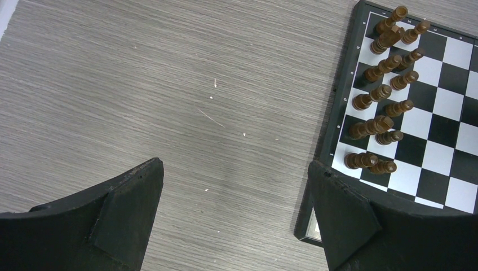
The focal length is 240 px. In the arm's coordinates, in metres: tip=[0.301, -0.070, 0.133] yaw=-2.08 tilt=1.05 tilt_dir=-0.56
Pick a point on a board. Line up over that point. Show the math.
Board: at (445, 164)
Spot straight below the gripper: (227, 172)
Error right in the picture: about 0.234 m
Error up in the picture: about 0.008 m
Picture right, in the arm's axes = (cos(yaw), sin(yaw)) = (cos(-2.08), sin(-2.08)) = (-0.487, -0.873)
Picture up, in the arm's axes = (-sin(yaw), cos(yaw)) = (0.873, -0.487)
Move = error right * picture right + error up * picture up = 0.234 * (-0.487, -0.873) + 0.008 * (0.873, -0.487) = (-0.107, -0.208) m
New position = tip + move = (0.301, -0.070) + (-0.107, -0.208) = (0.194, -0.278) m
Length of the move = sqrt((-0.107)^2 + (-0.208)^2) = 0.234 m
Lined up already (within 0.02 m)? 0.234 >= 0.02, so no
